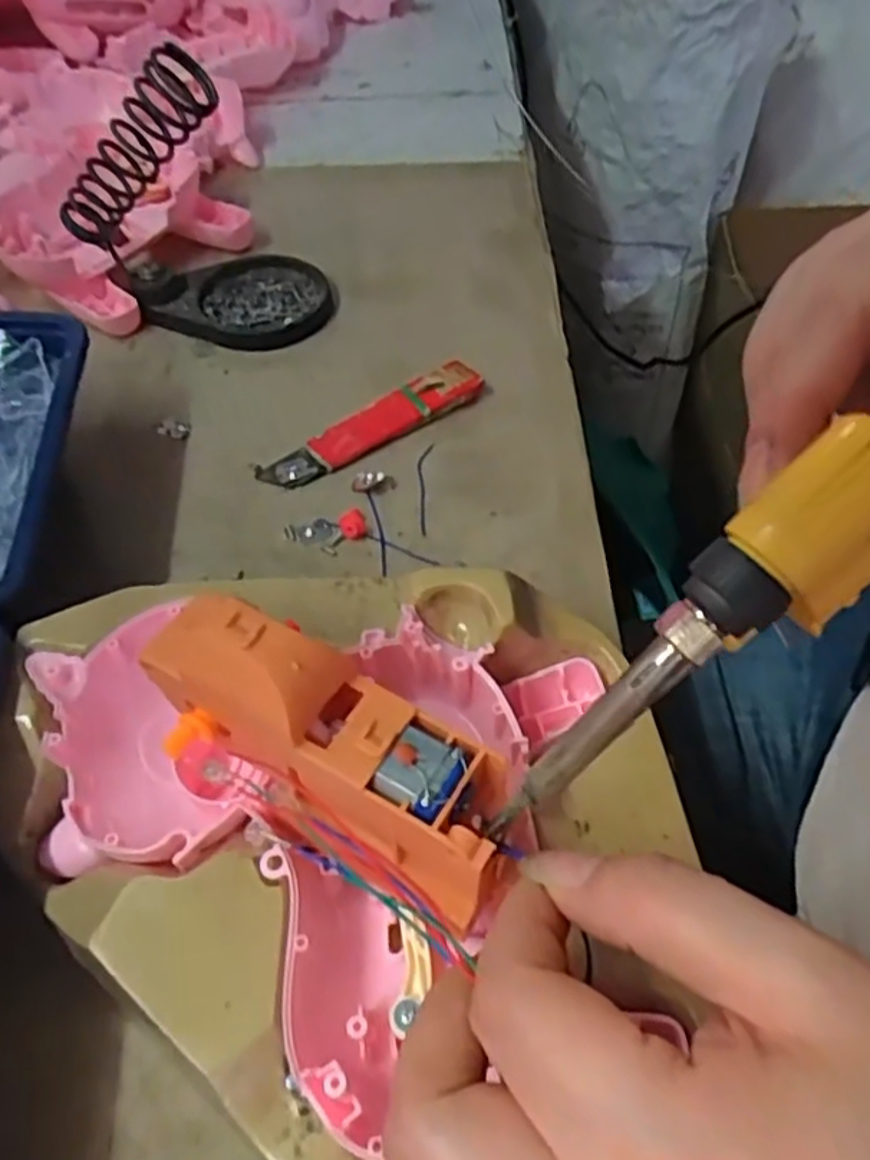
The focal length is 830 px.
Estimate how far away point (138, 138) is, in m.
0.342
